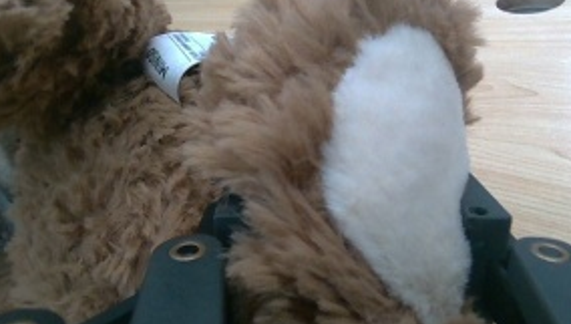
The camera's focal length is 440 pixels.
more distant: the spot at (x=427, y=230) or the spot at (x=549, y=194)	The spot at (x=549, y=194)
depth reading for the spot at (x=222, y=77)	9cm
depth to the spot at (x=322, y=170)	8cm
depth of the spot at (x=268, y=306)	7cm
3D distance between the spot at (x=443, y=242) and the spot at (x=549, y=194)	15cm
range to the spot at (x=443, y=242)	7cm
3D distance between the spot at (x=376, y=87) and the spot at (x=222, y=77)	3cm
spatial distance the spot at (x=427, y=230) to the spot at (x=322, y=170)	2cm
